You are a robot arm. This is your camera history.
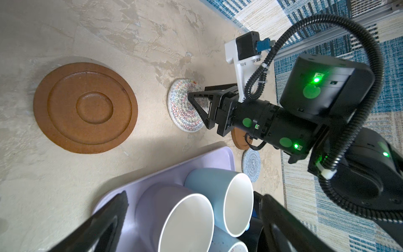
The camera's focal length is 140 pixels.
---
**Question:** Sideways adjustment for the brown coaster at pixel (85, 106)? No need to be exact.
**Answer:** Roughly 136 millimeters left for the brown coaster at pixel (85, 106).

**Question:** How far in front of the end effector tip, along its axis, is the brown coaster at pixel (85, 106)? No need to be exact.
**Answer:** Roughly 109 millimeters ahead of the tips.

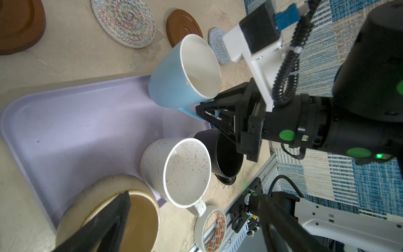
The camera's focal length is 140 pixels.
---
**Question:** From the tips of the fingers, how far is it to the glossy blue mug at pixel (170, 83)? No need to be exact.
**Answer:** About 140 millimeters from the glossy blue mug at pixel (170, 83).

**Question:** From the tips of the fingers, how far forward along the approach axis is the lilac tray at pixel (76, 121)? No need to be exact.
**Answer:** 115 millimeters or so.

